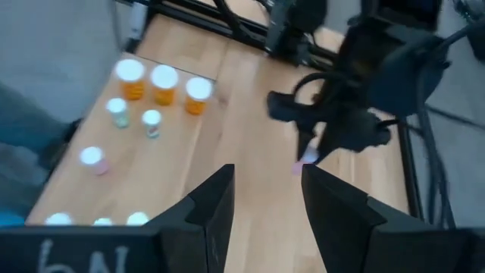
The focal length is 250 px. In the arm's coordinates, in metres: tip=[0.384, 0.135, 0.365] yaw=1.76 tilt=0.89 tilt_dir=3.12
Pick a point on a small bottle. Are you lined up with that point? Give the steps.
Small bottle: at (117, 105)
Where the gripper would land, going straight down: (194, 245)
Gap right in the picture ≈ -0.150 m
Gap up in the picture ≈ 0.188 m
Picture right, in the arm's axes = (cos(yaw), sin(yaw)) = (cos(1.76), sin(1.76)) = (-0.188, 0.982)
Picture up, in the arm's axes = (-sin(yaw), cos(yaw)) = (-0.982, -0.188)
Move = gap right × picture right + gap up × picture up = -0.150 × (-0.188, 0.982) + 0.188 × (-0.982, -0.188) = (-0.156, -0.183) m
New position = tip + move = (0.384, 0.135) + (-0.156, -0.183) = (0.228, -0.048) m
Distance to move = √((-0.156)² + (-0.183)²) = 0.240 m
Lined up (within 0.02 m)? 0.240 ≥ 0.02, so no
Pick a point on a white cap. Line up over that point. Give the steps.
White cap: at (130, 68)
Where the gripper would land, going straight down: (194, 245)
Gap right in the picture ≈ -0.145 m
Gap up in the picture ≈ 0.260 m
Picture right, in the arm's axes = (cos(yaw), sin(yaw)) = (cos(1.76), sin(1.76)) = (-0.188, 0.982)
Picture up, in the arm's axes = (-sin(yaw), cos(yaw)) = (-0.982, -0.188)
Move = gap right × picture right + gap up × picture up = -0.145 × (-0.188, 0.982) + 0.260 × (-0.982, -0.188) = (-0.228, -0.191) m
New position = tip + move = (0.384, 0.135) + (-0.228, -0.191) = (0.156, -0.056) m
Distance to move = √((-0.228)² + (-0.191)²) = 0.297 m
Lined up before moving (within 0.02 m)? 0.297 ≥ 0.02, so no
